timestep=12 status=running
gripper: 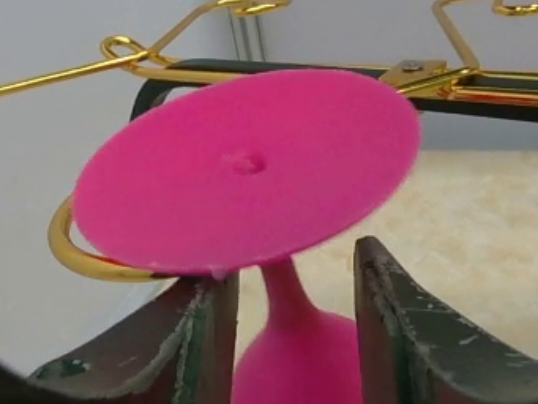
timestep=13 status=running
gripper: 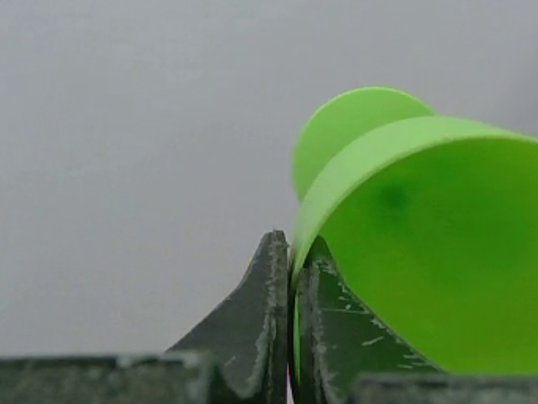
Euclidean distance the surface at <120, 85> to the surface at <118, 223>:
10.9 cm
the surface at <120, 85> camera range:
48.3 cm
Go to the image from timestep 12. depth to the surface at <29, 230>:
48.0 cm
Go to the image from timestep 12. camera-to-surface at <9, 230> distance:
46.1 cm
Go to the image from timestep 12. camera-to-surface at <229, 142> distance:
13.0 cm
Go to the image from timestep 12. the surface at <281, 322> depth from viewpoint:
14.8 cm
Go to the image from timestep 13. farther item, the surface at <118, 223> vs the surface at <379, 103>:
The surface at <118, 223>
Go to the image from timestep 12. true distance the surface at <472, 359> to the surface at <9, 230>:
44.1 cm
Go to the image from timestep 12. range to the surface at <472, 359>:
7.7 cm
